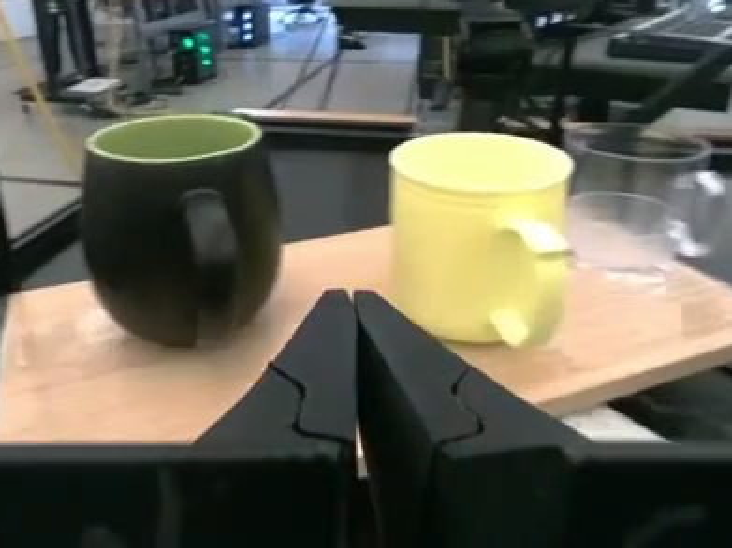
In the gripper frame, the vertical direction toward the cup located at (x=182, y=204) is down.
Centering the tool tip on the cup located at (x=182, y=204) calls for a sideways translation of 2.4 in to the left.
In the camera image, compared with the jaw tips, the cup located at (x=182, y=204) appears higher.
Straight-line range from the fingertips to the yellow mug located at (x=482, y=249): 7.3 in.
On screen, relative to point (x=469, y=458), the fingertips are higher.
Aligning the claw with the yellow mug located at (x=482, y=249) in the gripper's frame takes 2.9 in to the right and 2.1 in down.
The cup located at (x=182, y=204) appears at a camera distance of 10.6 in.
